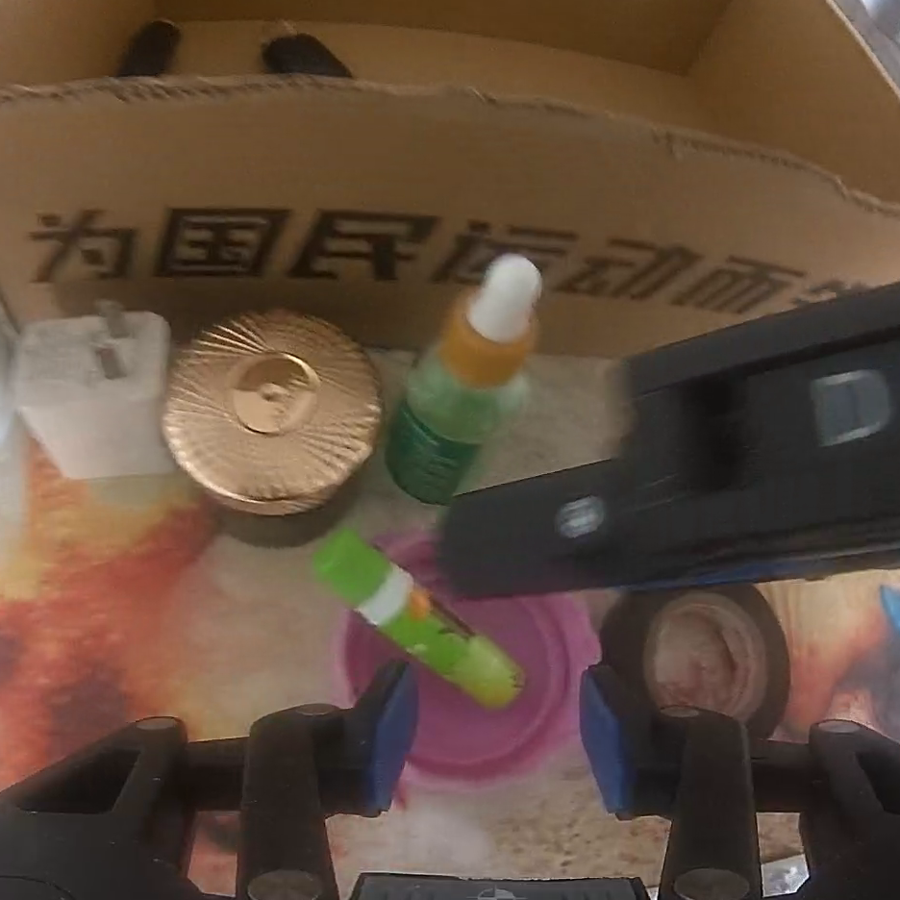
Input: Which way do you tap the round gold jar, right or left in this view, to close the gap between it and the small green bottle @ (x=462, y=387)?
Output: Right
Input: Is the round gold jar farther from the left or right edge of the photo?
Output: Right
Input: Which side border of the image, left or right, has more space between it and the cardboard box @ (x=601, y=78)?
Output: Left
Input: Is the horizontal gap from the cardboard box @ (x=601, y=78) to the right edge bigger than half the image width?
Output: No
